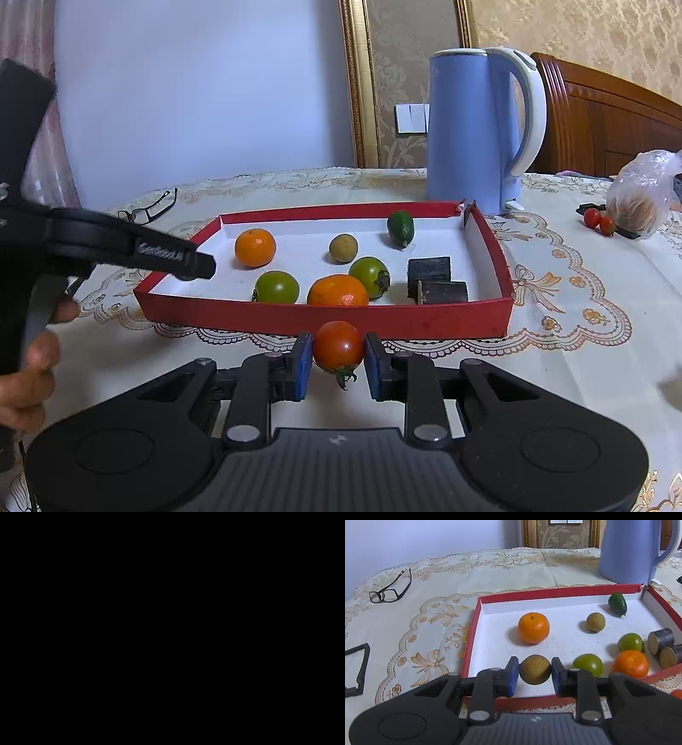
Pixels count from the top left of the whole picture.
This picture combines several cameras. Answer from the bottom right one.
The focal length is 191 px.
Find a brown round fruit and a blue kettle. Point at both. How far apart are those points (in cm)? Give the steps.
Brown round fruit: at (535, 669), depth ~ 13.1 cm
Blue kettle: at (633, 537), depth ~ 35.4 cm
Gap across the image ~ 29.9 cm
Depth gap = 35.4 - 13.1 = 22.3 cm
Straight-line distance = sqrt(gap across the image**2 + depth gap**2) = sqrt(29.9**2 + 22.3**2) = 37.3 cm
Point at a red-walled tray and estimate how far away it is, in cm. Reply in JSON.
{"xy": [557, 593], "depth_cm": 32.6}
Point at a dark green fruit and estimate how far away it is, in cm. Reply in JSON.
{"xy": [617, 604], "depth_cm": 30.2}
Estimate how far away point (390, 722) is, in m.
0.046
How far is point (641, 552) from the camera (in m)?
0.364
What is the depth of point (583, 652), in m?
0.249
